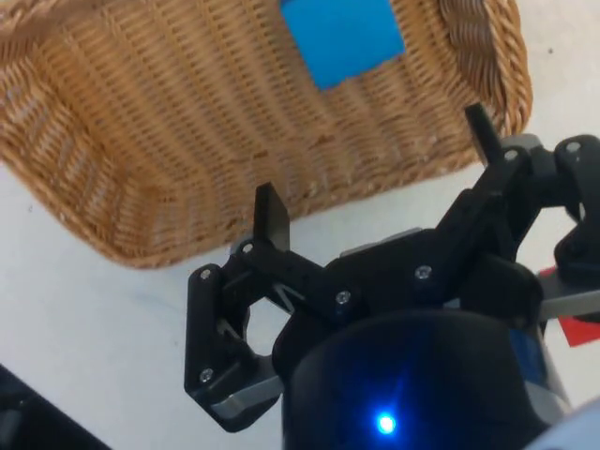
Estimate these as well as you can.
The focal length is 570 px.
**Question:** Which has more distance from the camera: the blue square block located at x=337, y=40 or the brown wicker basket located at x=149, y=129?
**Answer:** The brown wicker basket is further away.

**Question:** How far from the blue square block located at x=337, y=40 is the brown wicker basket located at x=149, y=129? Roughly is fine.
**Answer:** Close to 16 cm.

